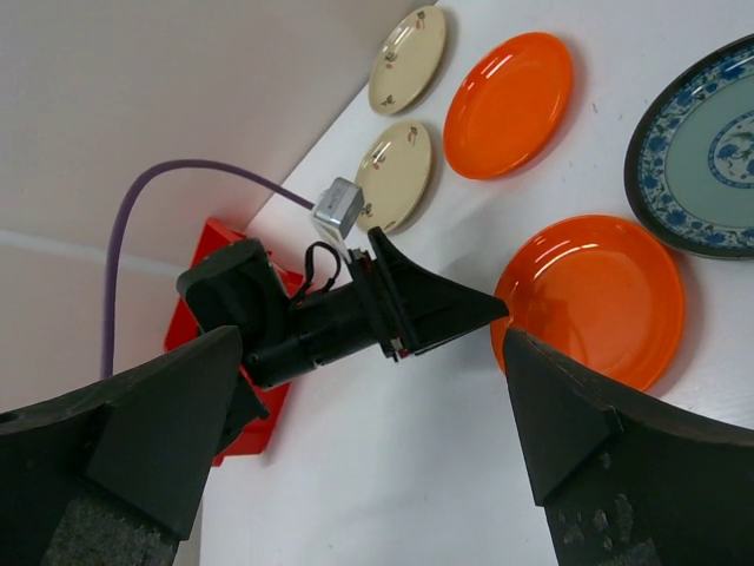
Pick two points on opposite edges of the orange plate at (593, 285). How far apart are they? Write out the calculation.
Real size ≈ 14.6 cm
Edges: (497, 285), (684, 311)
Size in the image = √((684 - 497)² + (311 - 285)²) = 189 px
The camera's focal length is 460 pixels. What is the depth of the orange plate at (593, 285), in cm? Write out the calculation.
Distance from the camera = focal length · real size / size in the image = 460 · 14.6 / 189 = 35.5 cm
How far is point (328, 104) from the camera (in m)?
0.75
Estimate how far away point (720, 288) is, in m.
0.29
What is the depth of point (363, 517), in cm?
48.9
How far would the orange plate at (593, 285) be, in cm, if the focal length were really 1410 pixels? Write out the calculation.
Distance from the camera = focal length · real size / size in the image = 1410 · 14.6 / 189 = 108.9 cm
